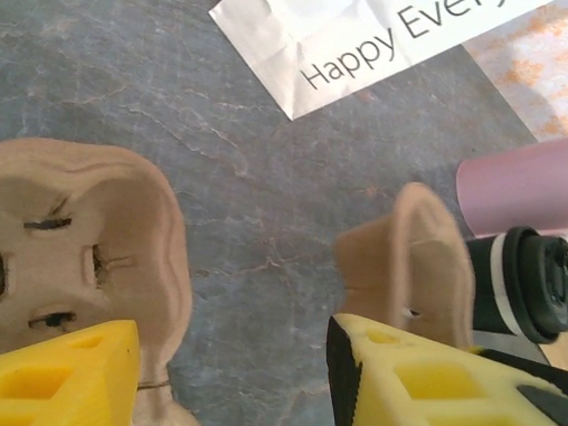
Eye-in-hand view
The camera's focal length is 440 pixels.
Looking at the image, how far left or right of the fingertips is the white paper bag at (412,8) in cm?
10.7 to the right

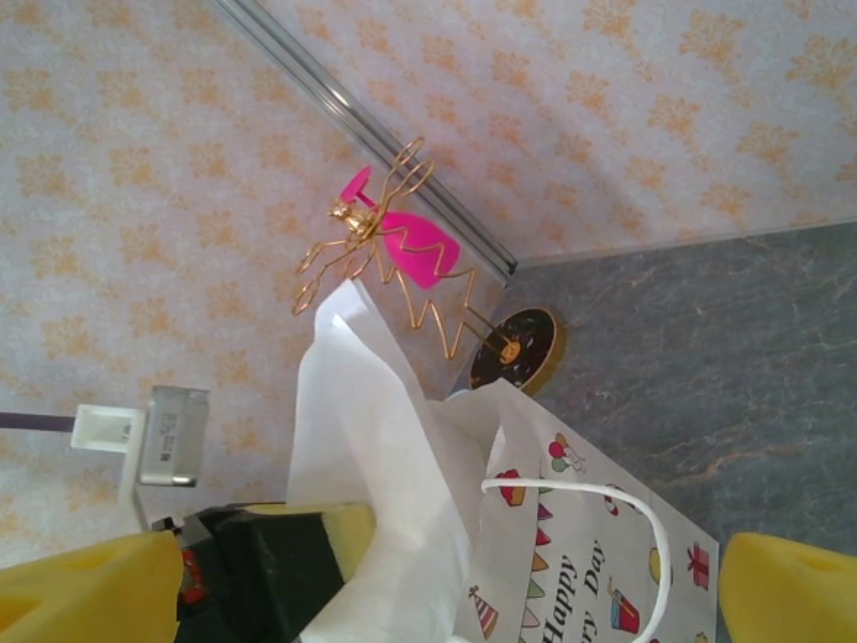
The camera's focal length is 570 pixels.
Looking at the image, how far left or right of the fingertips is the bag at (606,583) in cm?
9.4 to the right

